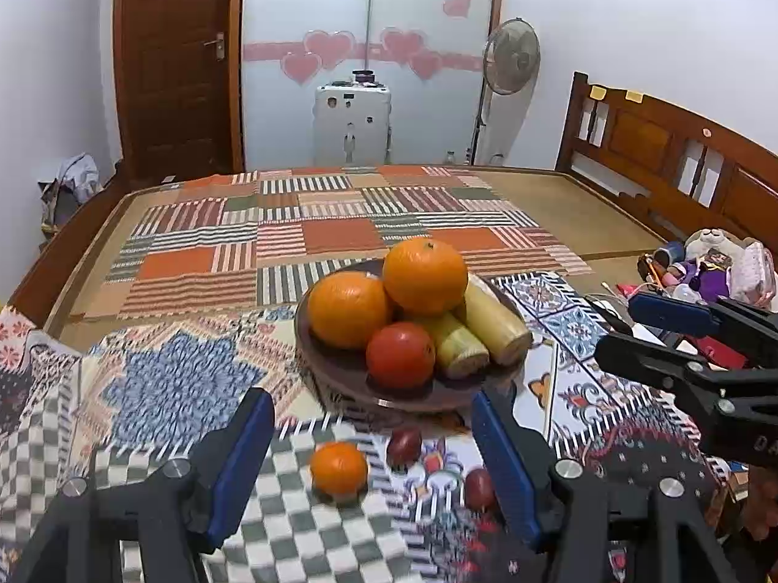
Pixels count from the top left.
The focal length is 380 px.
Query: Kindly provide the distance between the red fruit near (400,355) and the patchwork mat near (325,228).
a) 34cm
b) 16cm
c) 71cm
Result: c)
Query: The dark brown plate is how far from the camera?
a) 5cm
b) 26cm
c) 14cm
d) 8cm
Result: b)
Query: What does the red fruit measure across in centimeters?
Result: 5cm.
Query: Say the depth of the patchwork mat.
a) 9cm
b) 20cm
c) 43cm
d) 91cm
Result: d)
